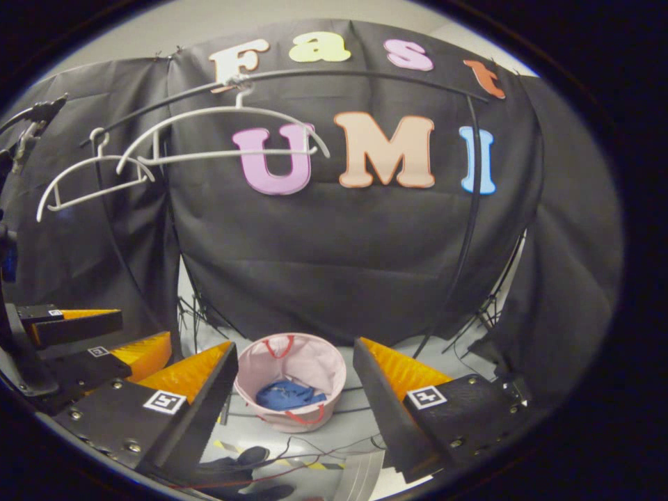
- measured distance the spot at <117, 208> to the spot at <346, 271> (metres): 0.960
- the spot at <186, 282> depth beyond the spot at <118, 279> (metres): 0.390
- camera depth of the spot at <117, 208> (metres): 0.514
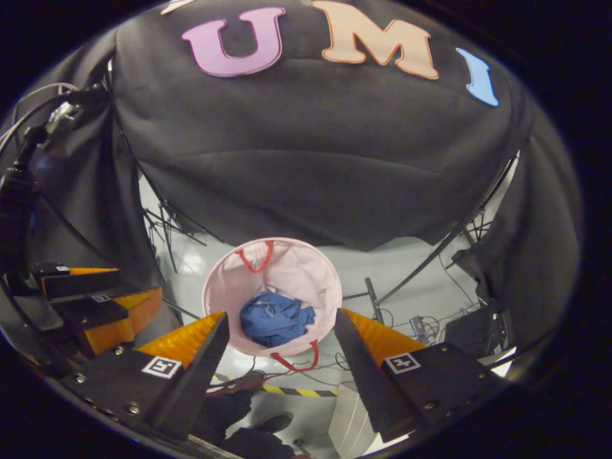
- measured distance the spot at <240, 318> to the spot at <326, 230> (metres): 0.582
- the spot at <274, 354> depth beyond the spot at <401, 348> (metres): 0.279
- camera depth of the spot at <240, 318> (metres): 0.710
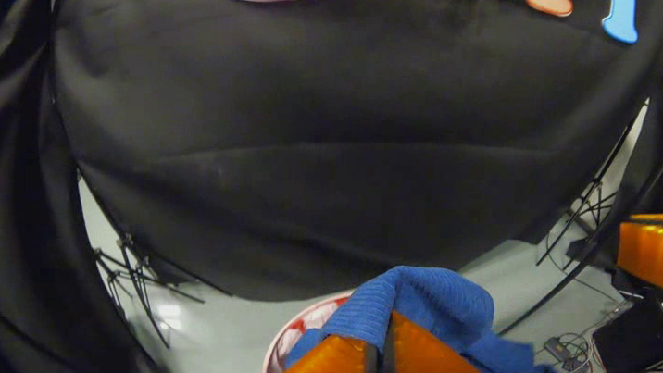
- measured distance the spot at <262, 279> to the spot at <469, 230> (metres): 0.606
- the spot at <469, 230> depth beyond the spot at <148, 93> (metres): 0.283
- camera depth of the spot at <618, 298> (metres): 0.722
